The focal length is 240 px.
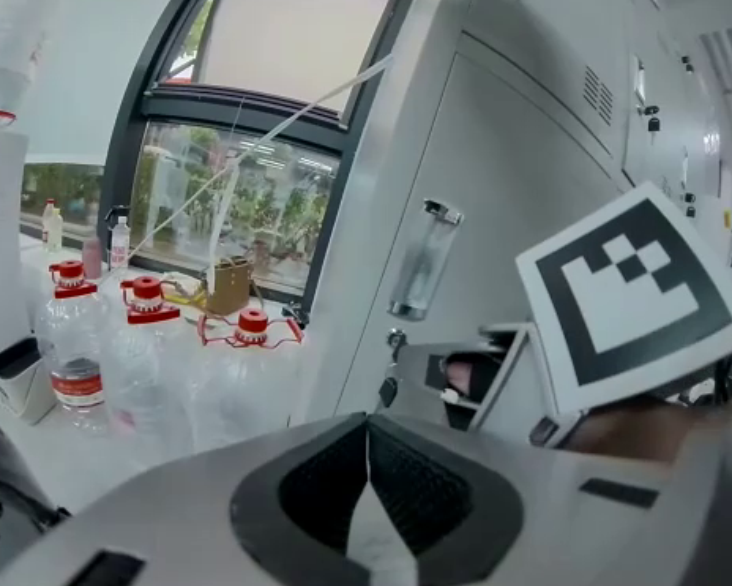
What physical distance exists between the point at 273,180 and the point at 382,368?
2.742 feet

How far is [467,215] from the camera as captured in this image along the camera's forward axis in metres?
0.201

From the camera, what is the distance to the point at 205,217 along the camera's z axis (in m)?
0.815

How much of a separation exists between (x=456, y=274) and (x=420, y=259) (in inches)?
1.62

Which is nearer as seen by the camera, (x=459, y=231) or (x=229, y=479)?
(x=229, y=479)

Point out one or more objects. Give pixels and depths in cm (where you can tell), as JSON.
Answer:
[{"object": "small dark key", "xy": [387, 392]}, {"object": "big window", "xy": [257, 109]}, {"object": "grey locker door", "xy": [510, 202], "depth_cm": 20.3}, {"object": "see-through handle", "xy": [422, 258]}]

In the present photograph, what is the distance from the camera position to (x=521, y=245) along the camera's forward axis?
22.0 cm

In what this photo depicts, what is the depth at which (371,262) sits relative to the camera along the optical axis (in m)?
0.200

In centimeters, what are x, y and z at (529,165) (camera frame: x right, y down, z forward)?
(16.3, -12.8, 19.4)

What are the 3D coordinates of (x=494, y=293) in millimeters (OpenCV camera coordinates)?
(134, 0, 231)

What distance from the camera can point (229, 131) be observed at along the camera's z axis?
27.91 inches

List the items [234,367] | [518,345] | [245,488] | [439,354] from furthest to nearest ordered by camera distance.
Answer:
[234,367], [439,354], [518,345], [245,488]

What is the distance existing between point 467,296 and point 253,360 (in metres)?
0.423

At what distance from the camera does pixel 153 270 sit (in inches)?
30.07

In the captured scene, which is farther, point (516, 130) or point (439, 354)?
point (516, 130)

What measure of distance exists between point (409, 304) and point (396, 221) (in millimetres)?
75

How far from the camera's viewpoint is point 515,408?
75 millimetres

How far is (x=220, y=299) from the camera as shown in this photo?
64.2cm
